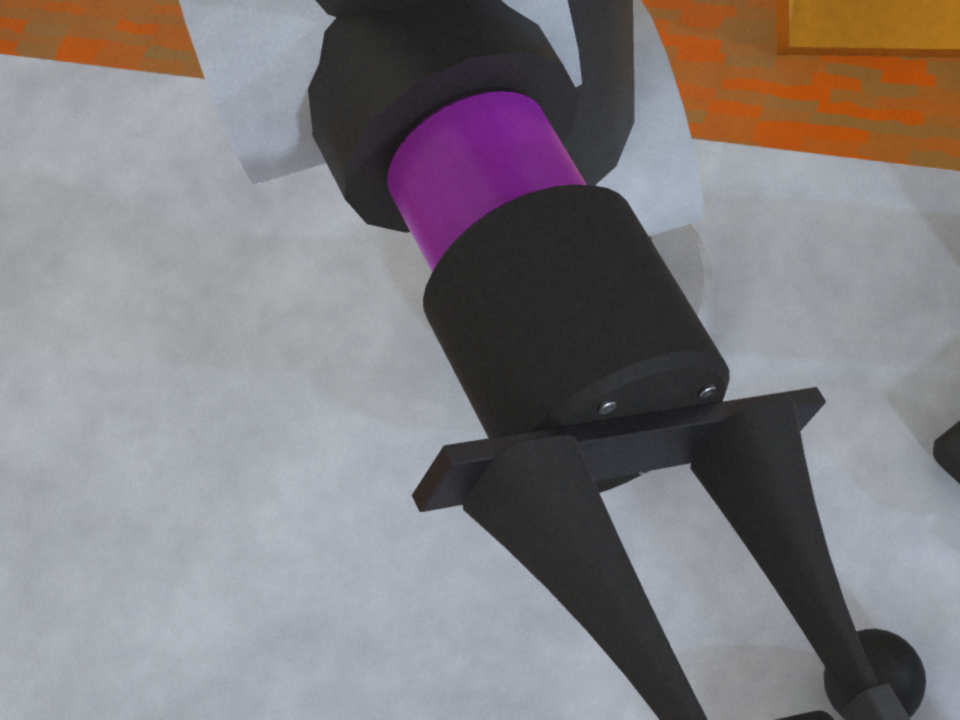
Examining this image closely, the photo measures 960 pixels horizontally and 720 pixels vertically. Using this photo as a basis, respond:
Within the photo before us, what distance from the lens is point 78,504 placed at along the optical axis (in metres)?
0.856

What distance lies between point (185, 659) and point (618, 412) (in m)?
0.423

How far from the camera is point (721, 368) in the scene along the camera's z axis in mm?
450

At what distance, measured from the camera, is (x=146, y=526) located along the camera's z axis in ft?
2.767

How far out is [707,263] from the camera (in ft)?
2.713

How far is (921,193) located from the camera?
0.865 m

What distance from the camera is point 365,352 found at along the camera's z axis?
0.873 metres

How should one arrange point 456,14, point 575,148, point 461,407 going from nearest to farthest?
point 456,14 → point 575,148 → point 461,407

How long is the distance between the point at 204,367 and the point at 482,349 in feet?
1.503

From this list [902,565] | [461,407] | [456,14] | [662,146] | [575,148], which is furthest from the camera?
[461,407]

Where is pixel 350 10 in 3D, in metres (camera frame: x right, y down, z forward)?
(-0.037, -0.100, 0.488)

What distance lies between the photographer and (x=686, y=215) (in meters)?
0.718

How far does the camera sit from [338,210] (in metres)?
0.921

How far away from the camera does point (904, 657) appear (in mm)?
709

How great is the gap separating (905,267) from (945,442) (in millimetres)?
111

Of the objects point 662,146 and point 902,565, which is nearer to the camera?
point 662,146

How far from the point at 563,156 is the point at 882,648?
1.056 ft

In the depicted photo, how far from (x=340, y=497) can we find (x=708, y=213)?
0.239 m

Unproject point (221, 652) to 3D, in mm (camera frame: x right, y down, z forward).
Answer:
(-122, 138, 803)

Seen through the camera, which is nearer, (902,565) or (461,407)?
(902,565)

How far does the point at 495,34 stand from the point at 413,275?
1.359ft

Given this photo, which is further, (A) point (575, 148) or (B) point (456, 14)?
(A) point (575, 148)

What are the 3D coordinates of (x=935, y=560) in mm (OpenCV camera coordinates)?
(205, 90, 768)
